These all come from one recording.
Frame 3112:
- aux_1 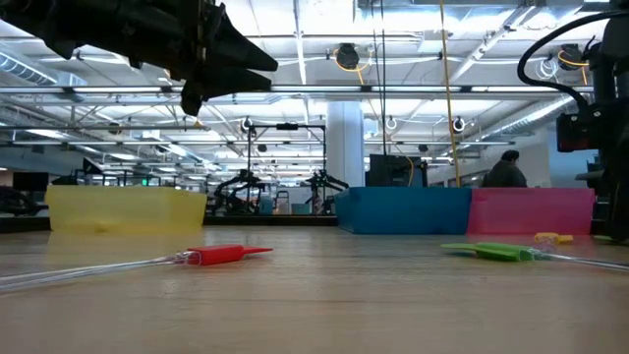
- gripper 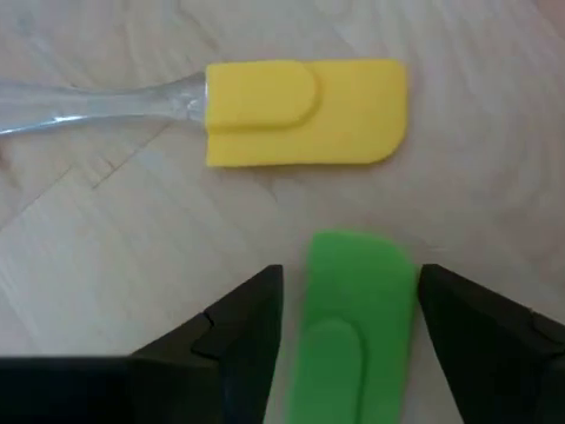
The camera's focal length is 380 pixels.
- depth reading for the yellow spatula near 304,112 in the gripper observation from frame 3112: 12 cm
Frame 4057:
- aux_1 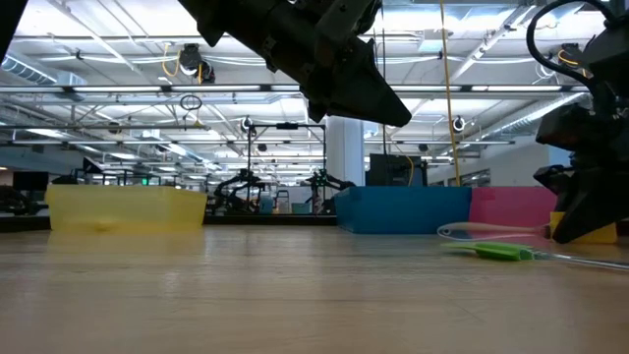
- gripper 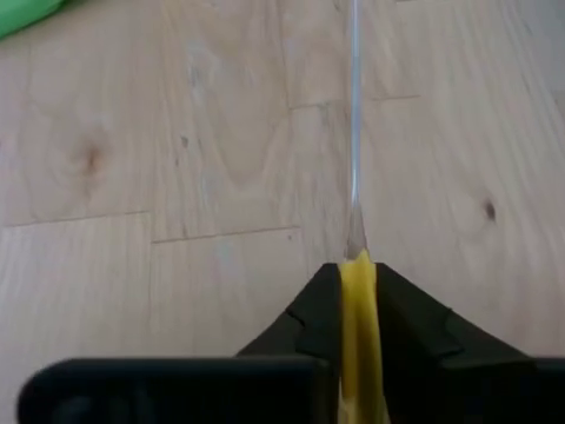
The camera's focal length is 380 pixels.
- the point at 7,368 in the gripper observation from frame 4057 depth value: 10 cm
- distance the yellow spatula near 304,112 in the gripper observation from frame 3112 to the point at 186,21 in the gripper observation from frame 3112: 5 cm
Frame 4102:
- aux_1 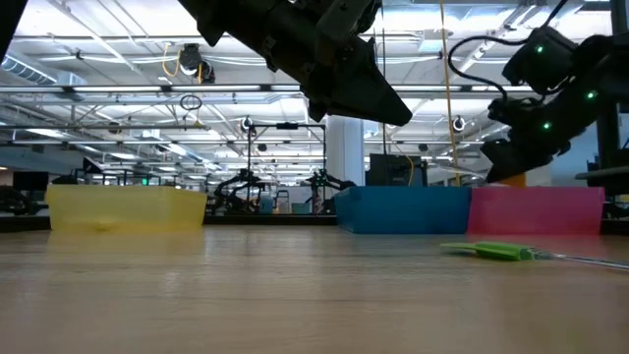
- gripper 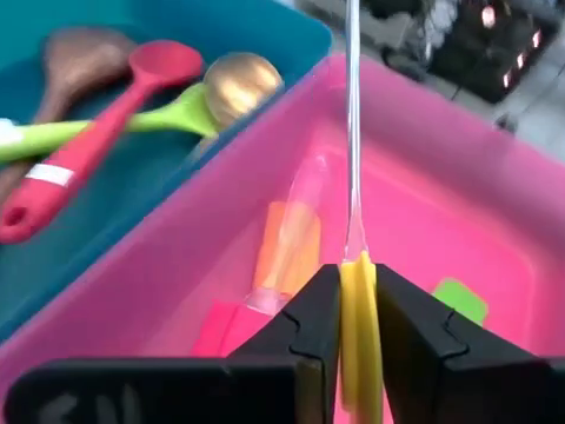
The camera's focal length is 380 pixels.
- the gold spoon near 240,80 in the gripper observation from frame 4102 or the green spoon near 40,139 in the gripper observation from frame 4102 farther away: the gold spoon
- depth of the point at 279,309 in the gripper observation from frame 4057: 10 cm
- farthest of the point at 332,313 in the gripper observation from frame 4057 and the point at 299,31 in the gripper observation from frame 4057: the point at 299,31 in the gripper observation from frame 4057
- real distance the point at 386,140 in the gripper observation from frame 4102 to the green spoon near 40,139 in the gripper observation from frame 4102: 20 cm
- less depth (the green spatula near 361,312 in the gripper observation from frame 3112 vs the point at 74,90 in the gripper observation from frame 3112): the green spatula near 361,312 in the gripper observation from frame 3112
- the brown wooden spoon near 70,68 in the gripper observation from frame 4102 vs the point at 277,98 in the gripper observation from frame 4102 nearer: the point at 277,98 in the gripper observation from frame 4102
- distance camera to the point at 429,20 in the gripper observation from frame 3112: 12 cm
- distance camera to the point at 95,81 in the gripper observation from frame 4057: 13 cm
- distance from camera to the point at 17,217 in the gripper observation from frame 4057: 12 cm
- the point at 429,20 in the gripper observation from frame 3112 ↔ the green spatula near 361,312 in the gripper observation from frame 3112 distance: 9 cm
